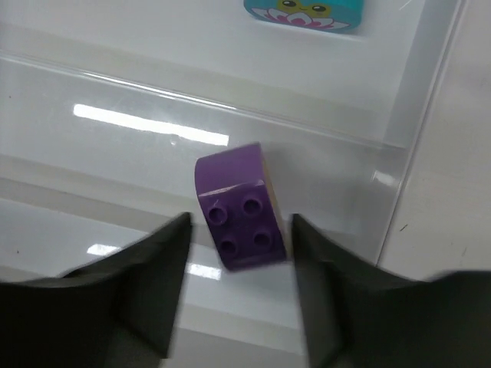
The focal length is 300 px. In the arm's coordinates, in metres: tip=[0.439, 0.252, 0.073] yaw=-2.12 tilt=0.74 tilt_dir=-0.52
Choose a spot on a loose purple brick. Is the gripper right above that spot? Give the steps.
Loose purple brick: at (238, 207)
Where the gripper would land: (240, 220)
Offset right in the image ~ 0.000 m
Offset up in the image ~ 0.009 m
Image right, in the arm's axes = (cos(yaw), sin(yaw)) = (cos(-2.12), sin(-2.12)) = (-0.522, -0.853)
Image up, in the arm's axes = (-sin(yaw), cos(yaw)) = (0.853, -0.522)
Move = offset right * image right + offset up * image up = 0.000 * (-0.522, -0.853) + 0.009 * (0.853, -0.522) = (0.008, -0.005) m
Target = tip + move = (0.439, 0.252) + (0.008, -0.005) = (0.447, 0.247) m
Distance to move = sqrt(0.008**2 + (-0.005)**2) = 0.009 m
Lined up (within 0.02 m)? 0.009 < 0.02, so yes
